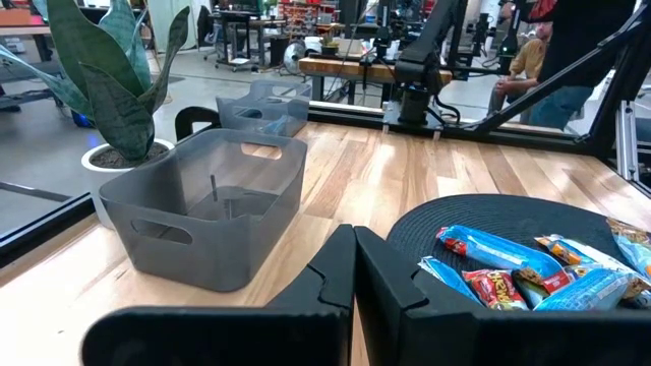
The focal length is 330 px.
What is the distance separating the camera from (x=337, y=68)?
174.7 centimetres

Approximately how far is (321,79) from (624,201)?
1.589m

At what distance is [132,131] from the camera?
1.120ft

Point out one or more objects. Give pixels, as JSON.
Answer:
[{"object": "person", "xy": [569, 61]}]

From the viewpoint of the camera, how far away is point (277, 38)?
16.168 feet

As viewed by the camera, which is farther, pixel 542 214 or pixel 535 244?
pixel 542 214

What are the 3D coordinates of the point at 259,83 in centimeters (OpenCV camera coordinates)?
(-15.0, -22.3, 72.0)

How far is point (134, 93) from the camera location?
322 millimetres

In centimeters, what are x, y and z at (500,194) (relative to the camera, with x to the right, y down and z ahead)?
(25.4, 1.3, 48.3)

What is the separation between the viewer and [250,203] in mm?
432

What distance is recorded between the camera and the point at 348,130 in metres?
0.726

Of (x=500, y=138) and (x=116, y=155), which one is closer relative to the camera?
(x=116, y=155)

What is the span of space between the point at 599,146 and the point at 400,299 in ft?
2.598

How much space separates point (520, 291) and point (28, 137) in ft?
12.127

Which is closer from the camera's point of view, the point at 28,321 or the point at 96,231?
the point at 28,321

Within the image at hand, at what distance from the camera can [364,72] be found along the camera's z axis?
5.633 ft

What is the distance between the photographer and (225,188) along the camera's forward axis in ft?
1.497

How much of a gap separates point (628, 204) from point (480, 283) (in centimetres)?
37.4
